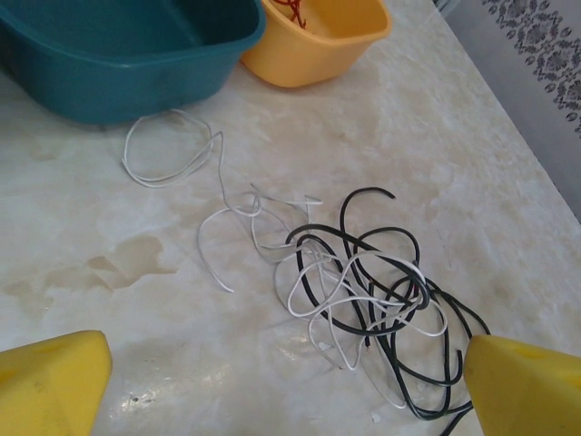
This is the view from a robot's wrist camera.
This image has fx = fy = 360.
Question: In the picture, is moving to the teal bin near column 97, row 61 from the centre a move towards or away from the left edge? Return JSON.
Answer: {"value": "towards"}

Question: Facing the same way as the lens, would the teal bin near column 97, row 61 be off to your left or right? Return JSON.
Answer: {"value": "left"}

